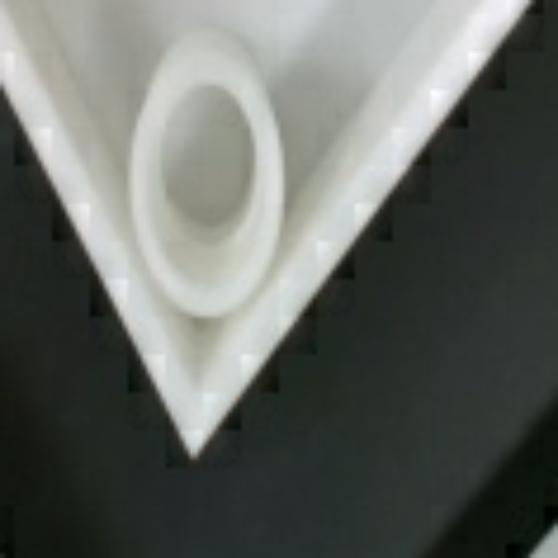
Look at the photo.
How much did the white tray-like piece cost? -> The photo can't tell us that.
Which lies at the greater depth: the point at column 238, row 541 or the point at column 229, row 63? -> point at column 238, row 541
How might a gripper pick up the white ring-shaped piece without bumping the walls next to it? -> Grip its rim with one finger inside the hole and the other on a side facing away from the walls, then lift straight up.
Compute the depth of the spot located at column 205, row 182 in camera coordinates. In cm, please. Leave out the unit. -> 18.6
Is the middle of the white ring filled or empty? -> It looks empty.
